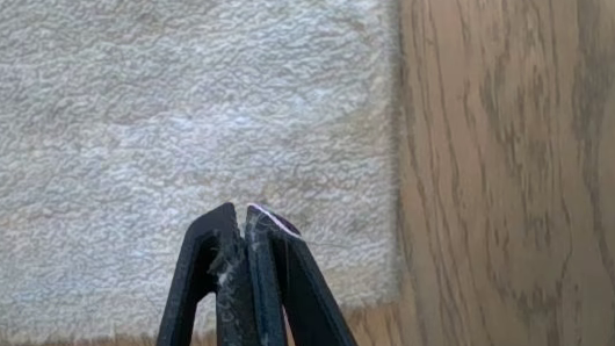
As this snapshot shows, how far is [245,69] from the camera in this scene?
0.42 m

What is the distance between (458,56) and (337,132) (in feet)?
0.25

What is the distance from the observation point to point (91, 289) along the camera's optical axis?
44.3 cm

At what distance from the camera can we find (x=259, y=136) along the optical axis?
16.79 inches

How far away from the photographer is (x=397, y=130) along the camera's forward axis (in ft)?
1.46

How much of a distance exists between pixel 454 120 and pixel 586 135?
2.82 inches

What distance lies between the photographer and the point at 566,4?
43.4 centimetres

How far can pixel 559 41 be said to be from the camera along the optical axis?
43.8 cm

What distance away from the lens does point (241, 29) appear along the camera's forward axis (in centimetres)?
41.6

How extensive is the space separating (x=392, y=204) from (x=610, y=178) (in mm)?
120

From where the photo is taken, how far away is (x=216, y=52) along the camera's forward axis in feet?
1.37

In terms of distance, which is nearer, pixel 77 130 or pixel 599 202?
pixel 77 130

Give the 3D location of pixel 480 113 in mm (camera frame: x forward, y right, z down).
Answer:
(447, 93, -31)

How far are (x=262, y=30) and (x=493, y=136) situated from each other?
142 millimetres

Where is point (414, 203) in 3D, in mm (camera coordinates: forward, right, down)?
(460, 60, 19)

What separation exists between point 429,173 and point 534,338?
0.413ft

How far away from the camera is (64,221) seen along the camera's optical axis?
0.44 metres

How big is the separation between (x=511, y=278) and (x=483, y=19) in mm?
152

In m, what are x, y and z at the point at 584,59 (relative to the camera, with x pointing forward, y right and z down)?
(0.441, 0.143, -0.058)
